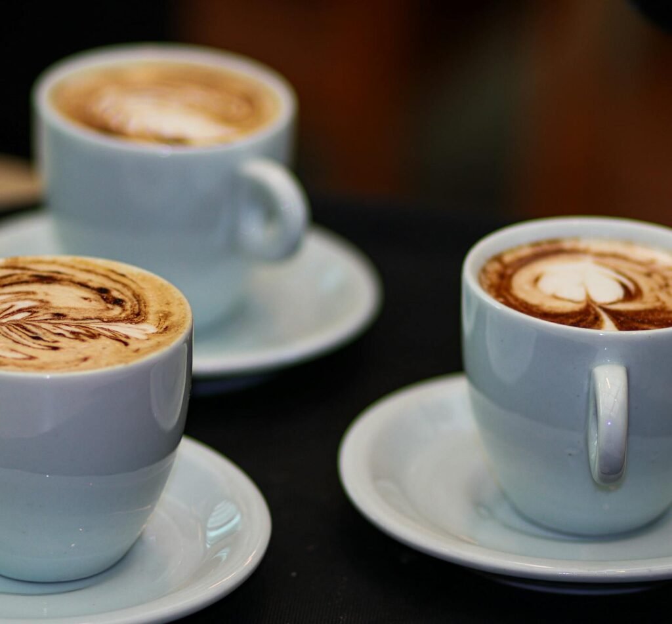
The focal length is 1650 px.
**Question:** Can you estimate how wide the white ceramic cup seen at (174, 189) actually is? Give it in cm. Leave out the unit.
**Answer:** 8.8

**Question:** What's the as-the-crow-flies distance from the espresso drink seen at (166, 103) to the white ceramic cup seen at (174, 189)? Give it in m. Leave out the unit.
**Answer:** 0.047

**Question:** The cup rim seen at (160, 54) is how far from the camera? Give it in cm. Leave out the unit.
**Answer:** 57.7

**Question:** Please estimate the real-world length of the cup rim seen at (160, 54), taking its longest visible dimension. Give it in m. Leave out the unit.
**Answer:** 0.089

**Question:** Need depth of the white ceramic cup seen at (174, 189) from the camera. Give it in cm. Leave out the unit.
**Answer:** 50.3

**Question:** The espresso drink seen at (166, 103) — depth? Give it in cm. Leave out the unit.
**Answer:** 53.9

